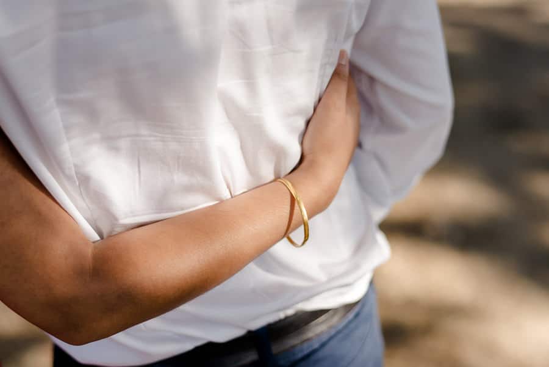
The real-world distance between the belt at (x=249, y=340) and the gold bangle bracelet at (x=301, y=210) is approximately 16 centimetres.
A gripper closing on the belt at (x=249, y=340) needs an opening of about 3 centimetres.
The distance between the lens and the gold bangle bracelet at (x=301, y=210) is 93 centimetres.
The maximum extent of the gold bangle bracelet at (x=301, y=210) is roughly 6 centimetres.
